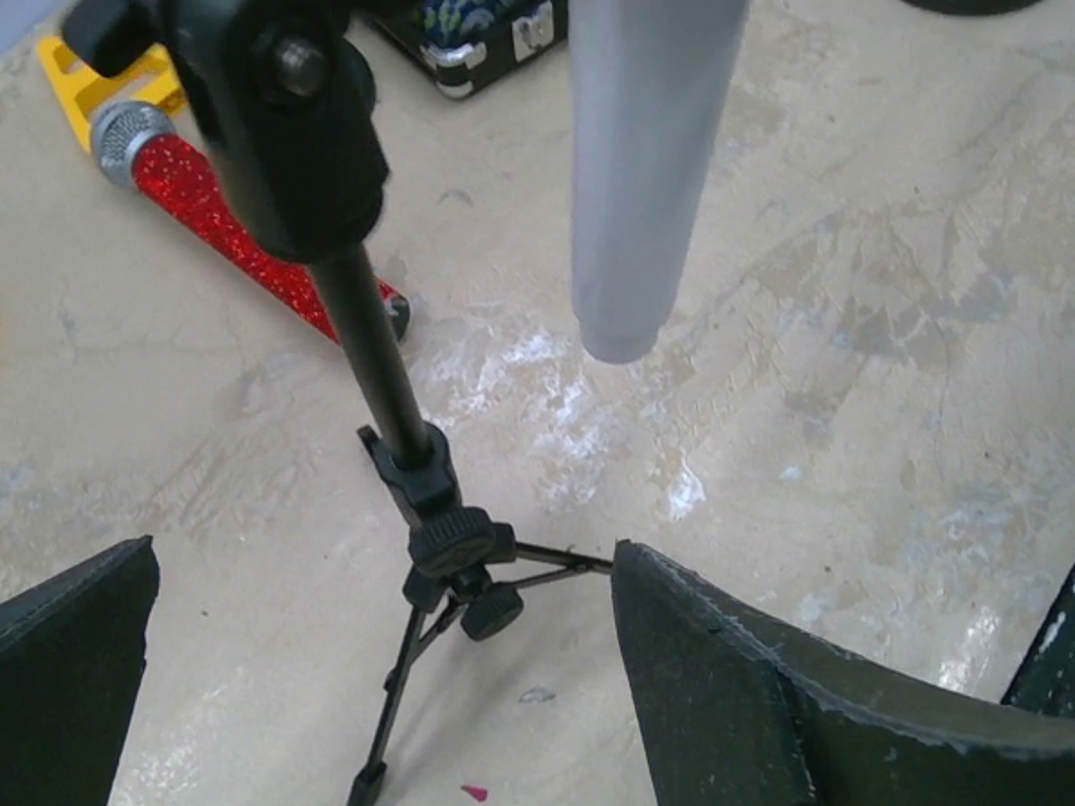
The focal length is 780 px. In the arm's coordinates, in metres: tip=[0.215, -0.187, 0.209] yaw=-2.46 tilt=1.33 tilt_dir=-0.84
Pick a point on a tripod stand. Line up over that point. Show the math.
Tripod stand: at (271, 73)
Where the gripper would land: (479, 710)
Offset right in the picture ≈ 0.005 m, ignoring height (the point only appears left of the landing spot because of the viewpoint)
Offset up in the picture ≈ 0.027 m
Picture right, in the arm's axes = (cos(yaw), sin(yaw)) = (cos(-2.46), sin(-2.46)) = (-0.777, -0.630)
Picture up, in the arm's axes = (-sin(yaw), cos(yaw)) = (0.630, -0.777)
Move = offset right × picture right + offset up × picture up = 0.005 × (-0.777, -0.630) + 0.027 × (0.630, -0.777) = (0.013, -0.024) m
New position = tip + move = (0.215, -0.187) + (0.013, -0.024) = (0.228, -0.211) m
Length of the move = √(0.013² + (-0.024)²) = 0.027 m
Lined up before the move (within 0.02 m)? 0.027 ≥ 0.02, so no
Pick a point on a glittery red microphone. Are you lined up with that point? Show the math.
Glittery red microphone: at (156, 164)
Where the gripper would land: (479, 710)
Offset right in the picture ≈ -0.167 m
Offset up in the picture ≈ 0.285 m
Picture right, in the arm's axes = (cos(yaw), sin(yaw)) = (cos(-2.46), sin(-2.46)) = (-0.777, -0.630)
Picture up, in the arm's axes = (-sin(yaw), cos(yaw)) = (0.630, -0.777)
Move = offset right × picture right + offset up × picture up = -0.167 × (-0.777, -0.630) + 0.285 × (0.630, -0.777) = (0.309, -0.116) m
New position = tip + move = (0.215, -0.187) + (0.309, -0.116) = (0.524, -0.303) m
Length of the move = √(0.309² + (-0.116)²) = 0.330 m
Lined up (within 0.02 m)? 0.330 ≥ 0.02, so no
